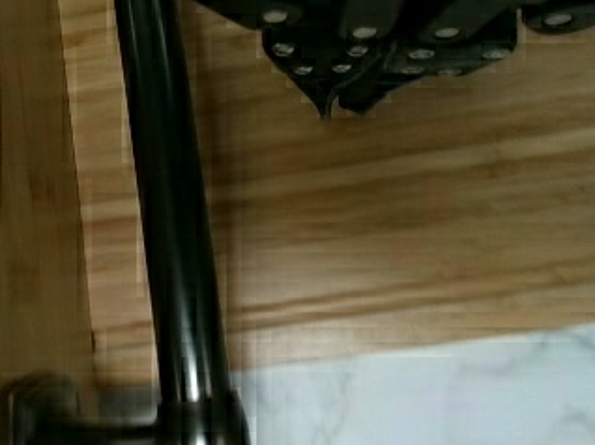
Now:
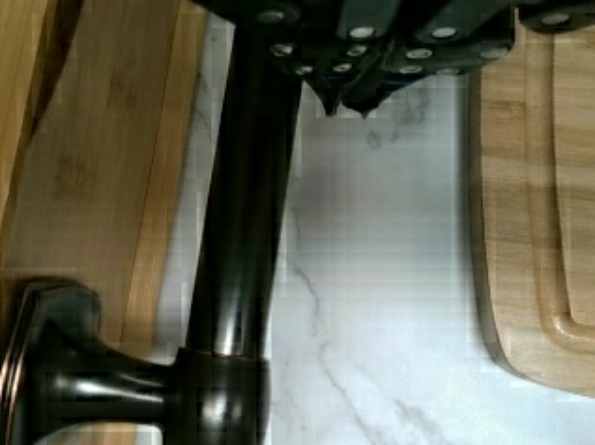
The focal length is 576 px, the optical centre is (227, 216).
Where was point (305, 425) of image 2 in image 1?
out of view
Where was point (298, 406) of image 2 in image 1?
out of view
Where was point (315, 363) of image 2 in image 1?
out of view
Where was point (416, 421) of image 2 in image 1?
out of view
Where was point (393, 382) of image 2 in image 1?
out of view
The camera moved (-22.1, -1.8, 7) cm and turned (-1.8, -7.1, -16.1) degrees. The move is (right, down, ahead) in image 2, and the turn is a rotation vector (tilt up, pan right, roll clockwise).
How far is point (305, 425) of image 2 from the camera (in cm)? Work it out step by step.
Match in image 1: out of view, so can't triangulate
Depth ~ 20.6 cm
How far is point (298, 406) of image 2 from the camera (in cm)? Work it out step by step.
Match in image 1: out of view, so can't triangulate
Depth ~ 20.7 cm
